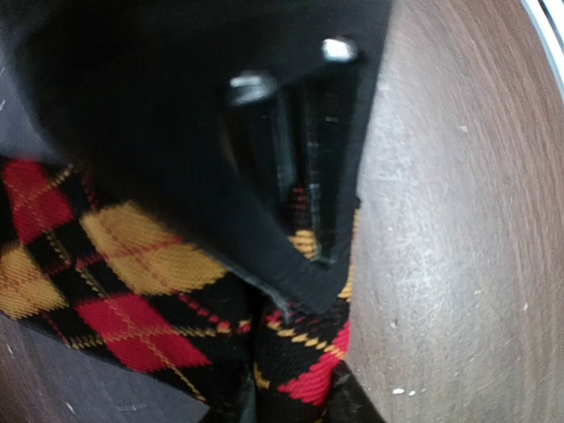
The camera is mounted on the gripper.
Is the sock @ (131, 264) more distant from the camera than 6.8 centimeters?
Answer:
yes
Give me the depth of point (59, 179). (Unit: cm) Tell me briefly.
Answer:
About 9.0 centimeters from the camera.
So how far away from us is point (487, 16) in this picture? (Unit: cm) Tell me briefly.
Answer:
9.4 centimeters.
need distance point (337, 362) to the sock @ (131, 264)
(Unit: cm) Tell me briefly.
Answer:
roughly 7.1 centimeters
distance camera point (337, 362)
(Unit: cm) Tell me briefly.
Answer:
The depth is 7.7 centimeters.
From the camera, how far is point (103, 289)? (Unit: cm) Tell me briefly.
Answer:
Its depth is about 9.1 centimeters.
